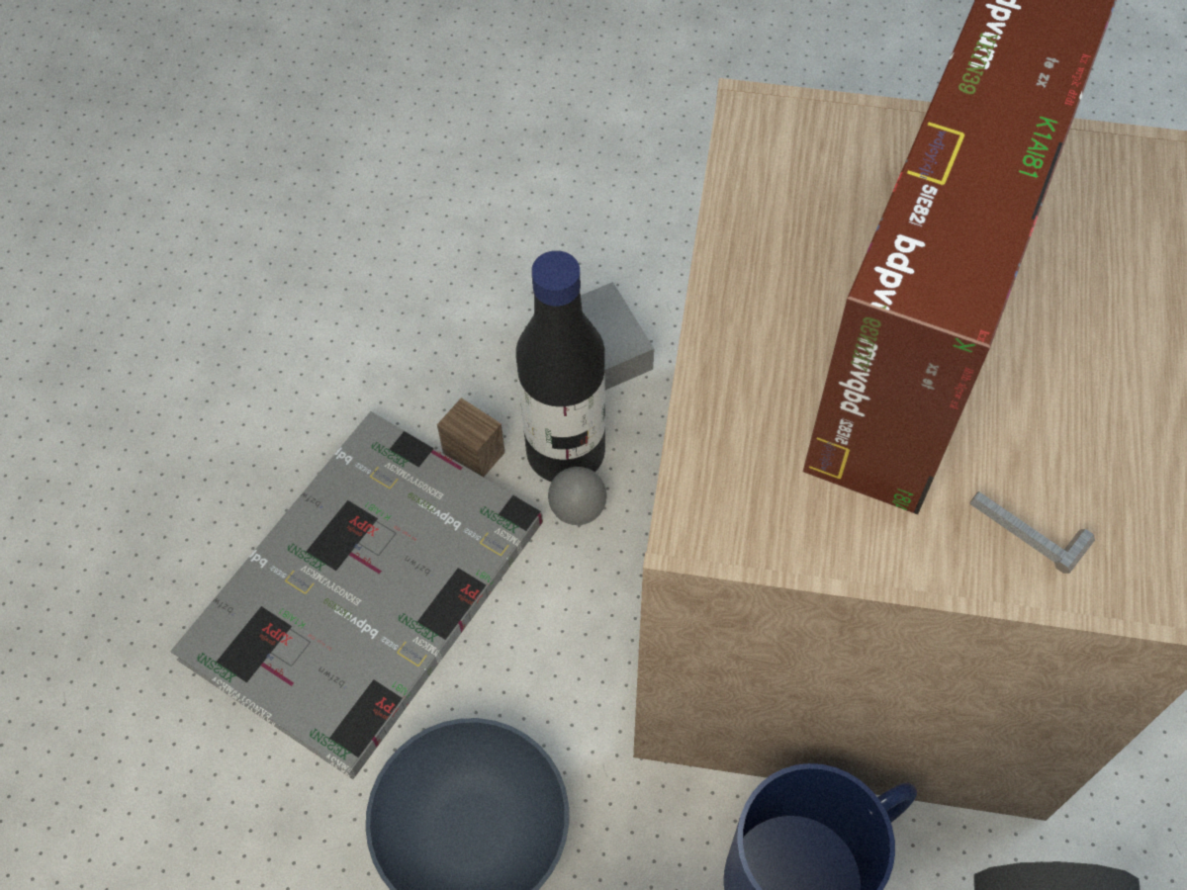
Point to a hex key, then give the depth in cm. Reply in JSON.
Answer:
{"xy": [1036, 538], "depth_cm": 69.1}

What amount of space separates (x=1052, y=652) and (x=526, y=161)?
2.233 feet

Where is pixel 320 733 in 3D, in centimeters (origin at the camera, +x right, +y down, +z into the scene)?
(-18.3, 19.4, 96.4)

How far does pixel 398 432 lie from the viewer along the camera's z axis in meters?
1.07

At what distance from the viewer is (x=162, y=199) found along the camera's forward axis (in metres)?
1.21

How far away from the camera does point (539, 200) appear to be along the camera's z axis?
1.20 meters

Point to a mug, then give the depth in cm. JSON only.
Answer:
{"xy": [815, 833], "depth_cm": 94.3}

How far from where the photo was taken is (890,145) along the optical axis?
81.8 centimetres

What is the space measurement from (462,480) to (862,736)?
1.167ft

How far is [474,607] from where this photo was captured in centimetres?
101.3

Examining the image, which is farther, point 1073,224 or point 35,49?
point 35,49

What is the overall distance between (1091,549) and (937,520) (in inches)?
2.94

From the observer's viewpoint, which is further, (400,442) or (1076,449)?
(400,442)

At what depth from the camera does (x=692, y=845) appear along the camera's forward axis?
3.096ft

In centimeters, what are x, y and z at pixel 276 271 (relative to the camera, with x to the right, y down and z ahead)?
(-25.8, -14.1, 116.8)

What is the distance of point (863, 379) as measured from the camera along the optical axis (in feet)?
2.06

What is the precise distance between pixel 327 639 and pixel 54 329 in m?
0.36

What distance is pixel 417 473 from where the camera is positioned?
41.66 inches
